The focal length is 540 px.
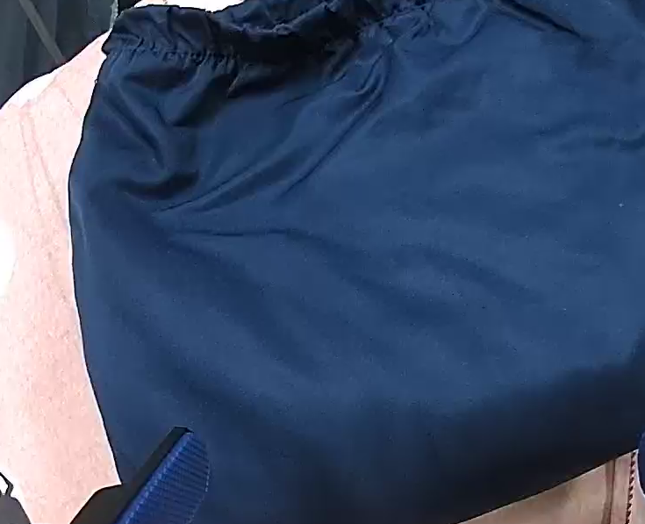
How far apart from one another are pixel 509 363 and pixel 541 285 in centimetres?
3.1

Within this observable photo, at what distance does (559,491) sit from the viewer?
0.925 feet

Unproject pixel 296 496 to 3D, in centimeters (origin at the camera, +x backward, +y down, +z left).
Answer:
(-17.5, 8.0, 1.1)

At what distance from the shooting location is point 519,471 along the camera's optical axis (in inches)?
6.62

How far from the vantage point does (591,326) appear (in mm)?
167

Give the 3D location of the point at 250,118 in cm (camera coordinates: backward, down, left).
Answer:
(-24.6, -6.6, 3.5)

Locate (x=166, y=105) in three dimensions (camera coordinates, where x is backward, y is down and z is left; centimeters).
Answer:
(-23.6, -7.1, 7.4)

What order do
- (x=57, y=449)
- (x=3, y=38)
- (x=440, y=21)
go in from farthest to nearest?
(x=3, y=38) > (x=57, y=449) > (x=440, y=21)

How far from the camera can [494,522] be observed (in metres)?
0.284

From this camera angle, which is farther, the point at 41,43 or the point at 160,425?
the point at 41,43

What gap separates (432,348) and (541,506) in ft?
0.601

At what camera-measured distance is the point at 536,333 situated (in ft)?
0.558

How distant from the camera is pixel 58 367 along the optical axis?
1.195ft

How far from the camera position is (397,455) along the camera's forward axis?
16.9cm

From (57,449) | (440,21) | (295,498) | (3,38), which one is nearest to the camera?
(295,498)

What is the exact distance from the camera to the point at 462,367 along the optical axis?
17.1 cm

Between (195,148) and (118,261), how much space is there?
66 millimetres

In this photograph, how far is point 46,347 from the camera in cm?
37.0

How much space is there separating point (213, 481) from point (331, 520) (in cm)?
4.4

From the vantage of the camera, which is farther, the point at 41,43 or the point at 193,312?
the point at 41,43

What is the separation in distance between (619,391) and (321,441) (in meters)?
0.103

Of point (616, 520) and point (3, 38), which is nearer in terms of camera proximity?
point (616, 520)

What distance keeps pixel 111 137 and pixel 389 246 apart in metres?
0.139
